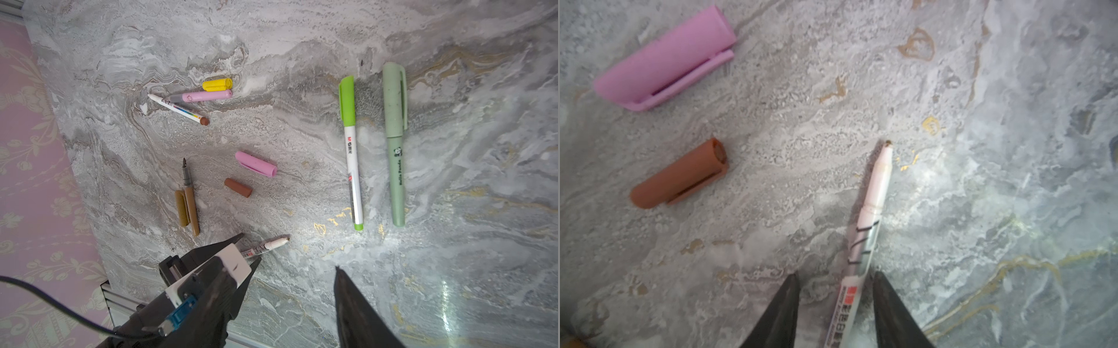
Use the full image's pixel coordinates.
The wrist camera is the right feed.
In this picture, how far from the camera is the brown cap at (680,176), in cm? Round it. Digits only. 8
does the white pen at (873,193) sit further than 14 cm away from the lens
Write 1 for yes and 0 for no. 0
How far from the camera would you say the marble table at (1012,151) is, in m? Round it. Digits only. 0.09
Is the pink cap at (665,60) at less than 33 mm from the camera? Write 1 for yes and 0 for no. 0
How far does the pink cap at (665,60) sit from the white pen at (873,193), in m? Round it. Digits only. 0.10
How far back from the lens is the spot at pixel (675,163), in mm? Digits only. 83
